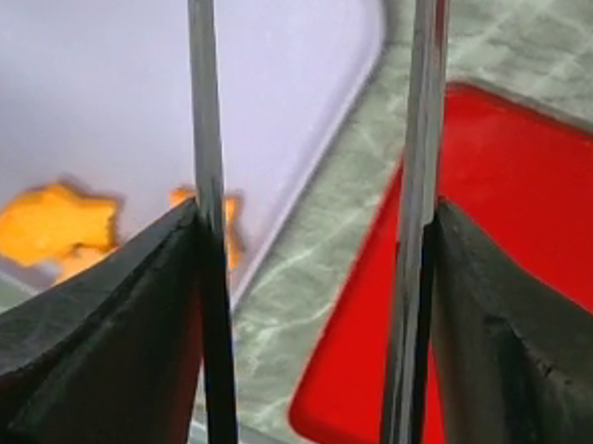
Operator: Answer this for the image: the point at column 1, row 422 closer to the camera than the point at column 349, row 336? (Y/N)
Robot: Y
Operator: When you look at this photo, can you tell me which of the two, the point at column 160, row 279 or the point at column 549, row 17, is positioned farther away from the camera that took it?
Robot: The point at column 549, row 17
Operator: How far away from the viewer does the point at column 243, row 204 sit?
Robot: ~34.8 cm
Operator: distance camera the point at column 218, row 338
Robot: ~14.1 cm
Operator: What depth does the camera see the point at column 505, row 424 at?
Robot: ~7.3 cm
